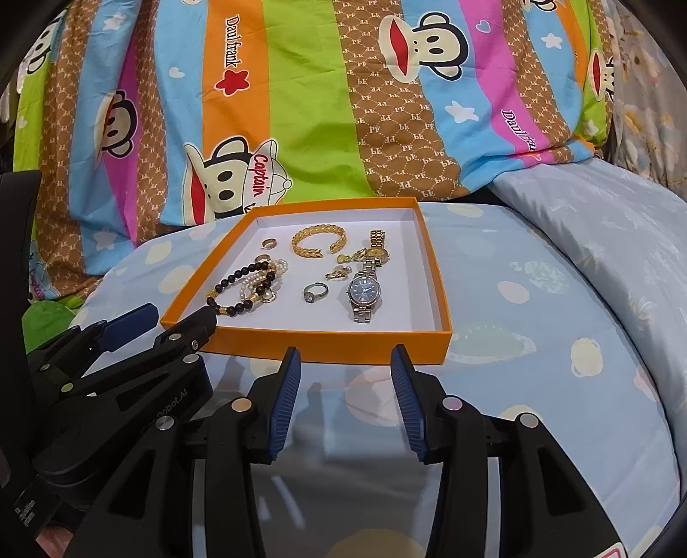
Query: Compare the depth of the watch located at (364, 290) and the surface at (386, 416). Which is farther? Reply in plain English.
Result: I'd go with the watch located at (364, 290).
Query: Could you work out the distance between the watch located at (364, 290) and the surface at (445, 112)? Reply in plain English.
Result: The distance is about 0.406 meters.
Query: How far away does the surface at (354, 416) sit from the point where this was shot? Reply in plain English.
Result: 0.138 meters or so.
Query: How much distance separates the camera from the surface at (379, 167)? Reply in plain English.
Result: It's 0.386 meters away.
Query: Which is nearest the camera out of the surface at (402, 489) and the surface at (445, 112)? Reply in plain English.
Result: It's the surface at (402, 489).
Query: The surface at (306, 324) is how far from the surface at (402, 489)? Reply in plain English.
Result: roughly 0.133 meters
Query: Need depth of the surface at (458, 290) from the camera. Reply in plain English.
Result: Depth: 0.206 meters.
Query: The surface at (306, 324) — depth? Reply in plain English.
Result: Roughly 0.197 meters.
